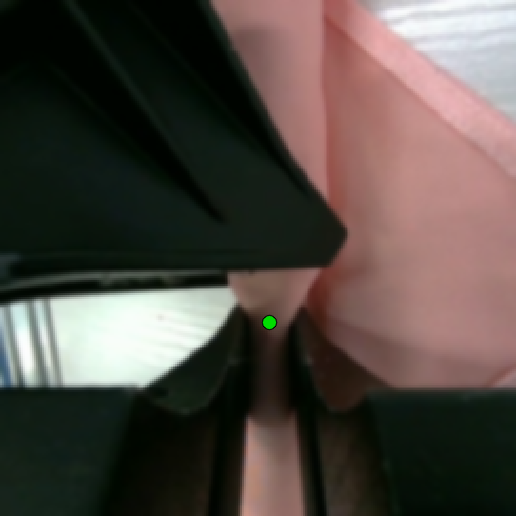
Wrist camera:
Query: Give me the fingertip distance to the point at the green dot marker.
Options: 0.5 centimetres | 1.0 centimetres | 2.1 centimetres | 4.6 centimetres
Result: 2.1 centimetres
